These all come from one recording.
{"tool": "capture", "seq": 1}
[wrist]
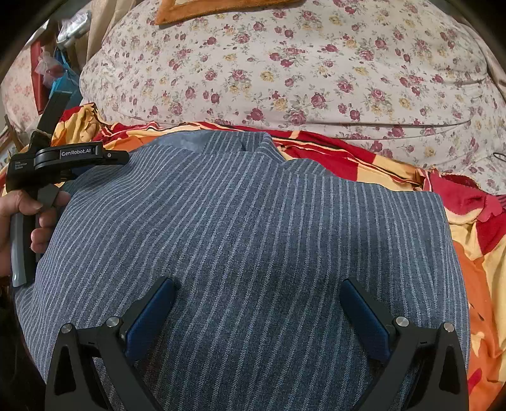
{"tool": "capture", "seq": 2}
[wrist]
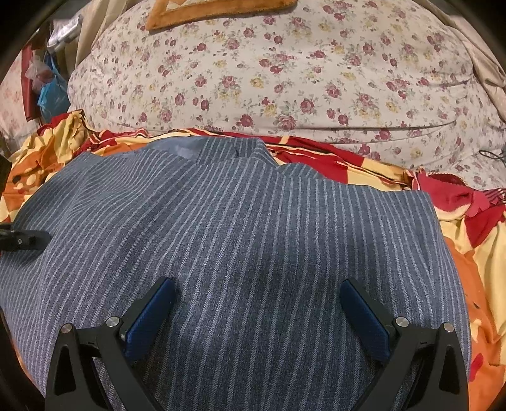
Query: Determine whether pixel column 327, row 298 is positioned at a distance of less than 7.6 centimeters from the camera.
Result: No
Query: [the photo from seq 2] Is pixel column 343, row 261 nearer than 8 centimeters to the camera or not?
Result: No
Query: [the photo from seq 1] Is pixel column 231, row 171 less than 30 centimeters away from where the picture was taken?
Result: Yes
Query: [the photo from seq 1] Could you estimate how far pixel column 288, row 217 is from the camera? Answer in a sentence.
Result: It's about 13.9 centimeters away.
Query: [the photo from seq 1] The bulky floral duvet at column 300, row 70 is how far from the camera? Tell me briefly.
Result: Roughly 26.4 centimeters.
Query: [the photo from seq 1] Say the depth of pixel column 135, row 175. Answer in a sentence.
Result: It's about 17.8 centimeters away.
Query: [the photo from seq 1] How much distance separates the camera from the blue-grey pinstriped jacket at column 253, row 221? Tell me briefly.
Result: Close to 13.4 centimeters.
